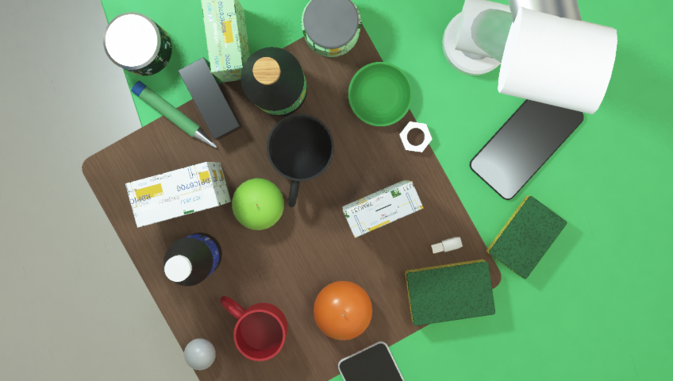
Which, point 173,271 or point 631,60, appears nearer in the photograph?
point 173,271

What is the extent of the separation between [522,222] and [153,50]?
1.772ft

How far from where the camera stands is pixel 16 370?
7.640 ft

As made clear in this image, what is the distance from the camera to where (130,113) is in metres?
2.318

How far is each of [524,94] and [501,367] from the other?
79.9 cm

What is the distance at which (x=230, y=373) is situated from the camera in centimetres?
161.0

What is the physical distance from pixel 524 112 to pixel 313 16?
323 millimetres

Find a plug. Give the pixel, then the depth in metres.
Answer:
(447, 244), 1.592 metres

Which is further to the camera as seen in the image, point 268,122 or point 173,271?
point 268,122

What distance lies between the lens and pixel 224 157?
5.261ft

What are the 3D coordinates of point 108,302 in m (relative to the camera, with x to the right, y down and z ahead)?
(-0.455, 0.224, 2.326)

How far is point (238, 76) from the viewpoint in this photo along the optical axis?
5.065ft

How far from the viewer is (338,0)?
150.1cm

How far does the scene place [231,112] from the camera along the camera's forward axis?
1549 mm

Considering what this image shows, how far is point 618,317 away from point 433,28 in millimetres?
473

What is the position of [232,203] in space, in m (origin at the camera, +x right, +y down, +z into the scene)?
(-0.139, 0.018, 1.561)

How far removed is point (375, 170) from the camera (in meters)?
1.604

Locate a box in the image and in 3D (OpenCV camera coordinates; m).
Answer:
(382, 207), at (0.056, 0.021, 1.442)
